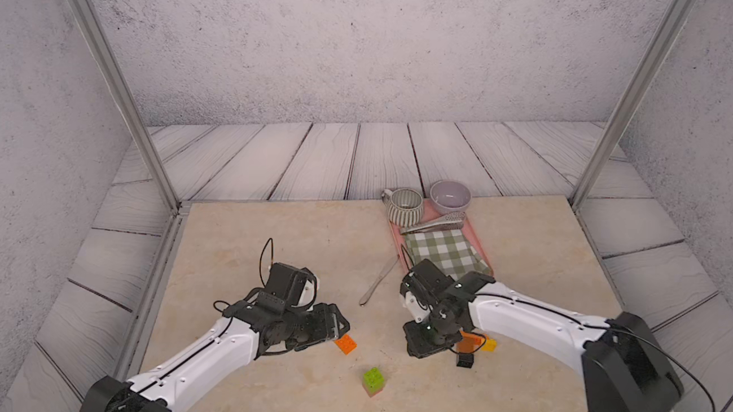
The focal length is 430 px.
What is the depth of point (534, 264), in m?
1.09
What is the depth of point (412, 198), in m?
1.19
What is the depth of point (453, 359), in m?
0.93
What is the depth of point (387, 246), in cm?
113.5
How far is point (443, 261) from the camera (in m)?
1.08
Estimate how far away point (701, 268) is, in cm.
83.6
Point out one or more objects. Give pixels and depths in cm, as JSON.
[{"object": "small lime green brick", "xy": [373, 380], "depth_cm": 84.5}, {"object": "pink tray", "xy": [430, 217], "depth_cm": 118.6}, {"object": "metal tongs", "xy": [444, 222], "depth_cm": 113.0}, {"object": "purple bowl", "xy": [448, 197], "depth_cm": 120.5}, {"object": "ribbed grey cup", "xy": [405, 206], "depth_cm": 112.9}]
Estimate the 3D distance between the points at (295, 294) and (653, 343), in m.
0.49
